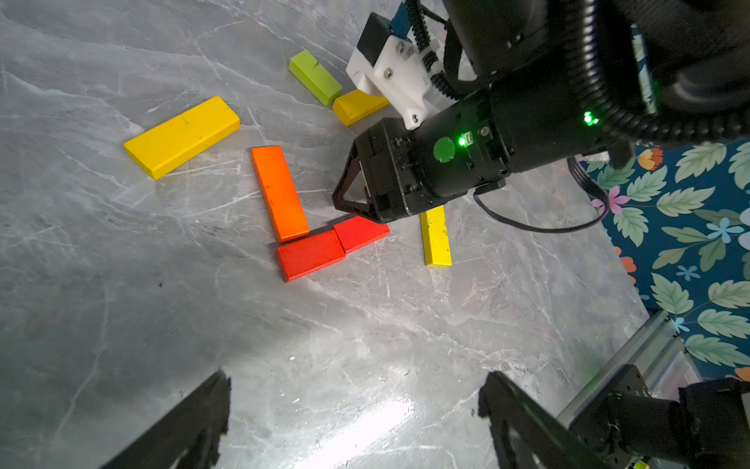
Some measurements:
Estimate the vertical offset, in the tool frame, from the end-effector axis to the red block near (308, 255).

Down: 3.5 cm

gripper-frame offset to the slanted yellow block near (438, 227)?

Right: 9.4 cm, down: 4.8 cm, forward: 22.9 cm

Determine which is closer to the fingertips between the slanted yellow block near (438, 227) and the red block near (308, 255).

The red block

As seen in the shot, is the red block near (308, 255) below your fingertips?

No

